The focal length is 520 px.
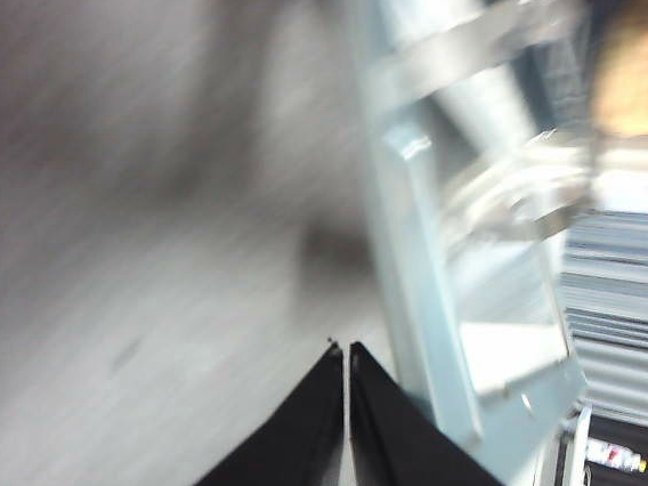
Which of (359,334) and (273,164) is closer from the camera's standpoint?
(273,164)

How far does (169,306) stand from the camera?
168 millimetres

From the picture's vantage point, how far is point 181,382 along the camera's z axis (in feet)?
0.580

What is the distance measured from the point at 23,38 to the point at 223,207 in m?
0.078

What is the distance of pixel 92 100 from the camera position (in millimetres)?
138

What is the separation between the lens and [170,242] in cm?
16.6

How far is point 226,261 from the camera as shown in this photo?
0.187 metres

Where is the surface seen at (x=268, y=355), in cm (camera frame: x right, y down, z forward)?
(-2.3, 4.6, 21.5)

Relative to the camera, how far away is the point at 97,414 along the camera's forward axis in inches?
5.98

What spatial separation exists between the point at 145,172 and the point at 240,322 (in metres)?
0.070

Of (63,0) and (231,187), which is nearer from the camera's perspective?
(63,0)

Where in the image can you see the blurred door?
[453,304]

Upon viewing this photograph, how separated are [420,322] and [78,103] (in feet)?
0.339

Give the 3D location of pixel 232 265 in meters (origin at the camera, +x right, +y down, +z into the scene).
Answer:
(-0.033, 0.008, 0.190)

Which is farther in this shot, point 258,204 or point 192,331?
point 258,204

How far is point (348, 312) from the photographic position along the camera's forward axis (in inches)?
10.56

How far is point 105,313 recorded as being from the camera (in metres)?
0.149

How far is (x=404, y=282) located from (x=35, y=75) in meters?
0.102
